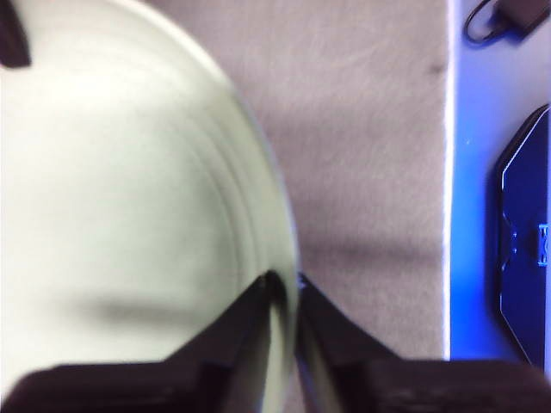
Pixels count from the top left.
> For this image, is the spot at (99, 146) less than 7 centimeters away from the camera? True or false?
False.
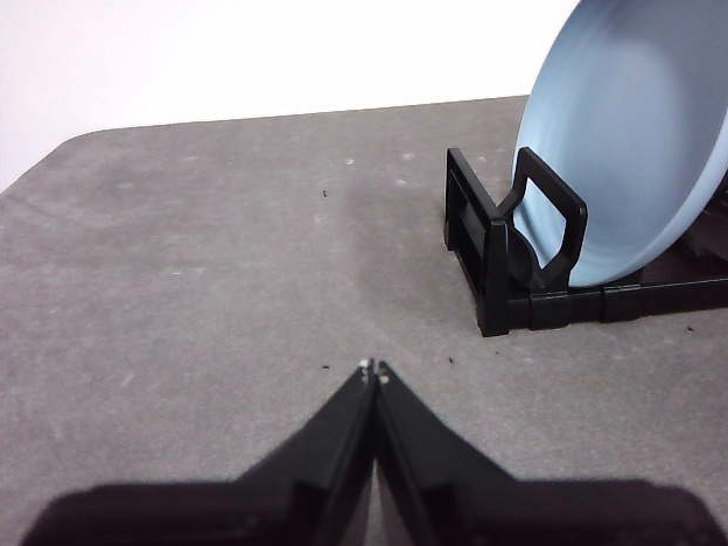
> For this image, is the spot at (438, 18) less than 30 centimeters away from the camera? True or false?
False.
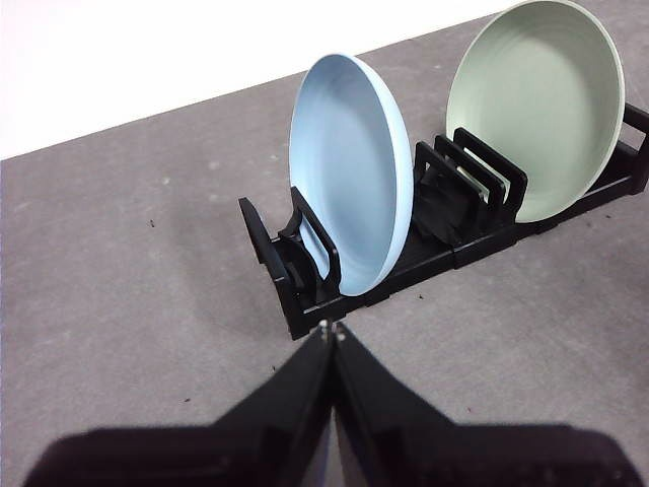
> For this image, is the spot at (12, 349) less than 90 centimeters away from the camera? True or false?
True.
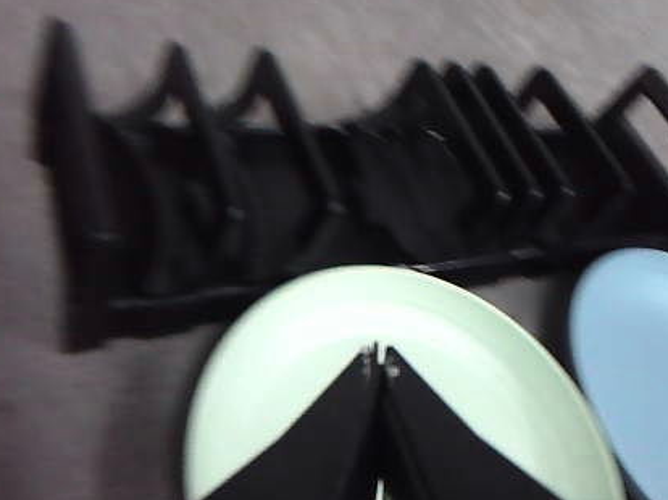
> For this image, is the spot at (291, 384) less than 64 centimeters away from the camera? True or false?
True.
